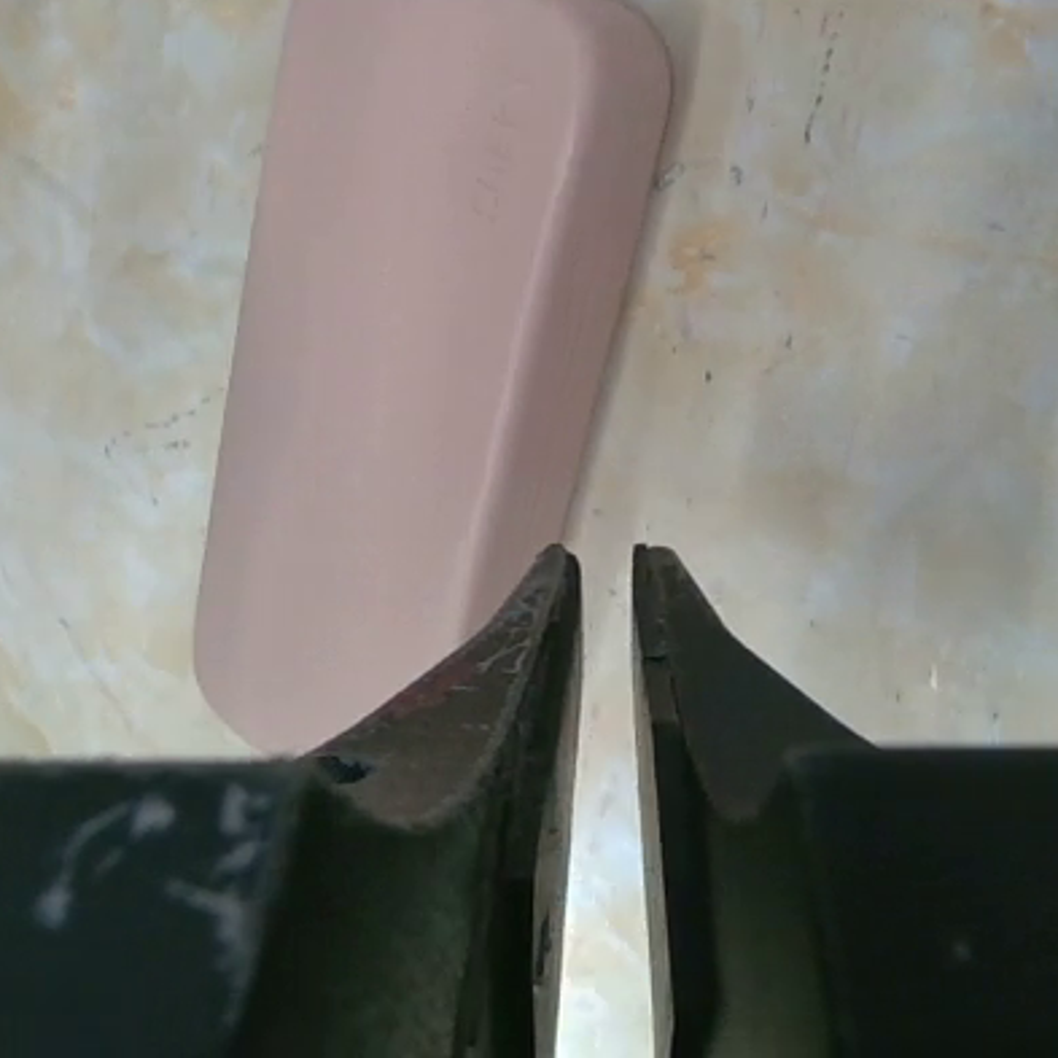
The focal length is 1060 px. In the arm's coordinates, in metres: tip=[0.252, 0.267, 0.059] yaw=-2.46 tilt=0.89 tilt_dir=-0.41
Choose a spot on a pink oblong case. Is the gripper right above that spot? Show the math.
Pink oblong case: pixel (467, 114)
Spot straight below the gripper: (747, 507)
Offset right in the picture ≈ -0.038 m
Offset up in the picture ≈ 0.068 m
Picture right, in the arm's axes = (cos(yaw), sin(yaw)) = (cos(-2.46), sin(-2.46)) = (-0.777, -0.630)
Picture up, in the arm's axes = (-sin(yaw), cos(yaw)) = (0.630, -0.777)
Move = offset right * picture right + offset up * picture up = -0.038 * (-0.777, -0.630) + 0.068 * (0.630, -0.777) = (0.072, -0.029) m
Target = tip + move = (0.252, 0.267) + (0.072, -0.029) = (0.324, 0.238) m
Distance to move = sqrt(0.072^2 + (-0.029)^2) = 0.078 m
Lined up (within 0.02 m)? 0.078 >= 0.02, so no
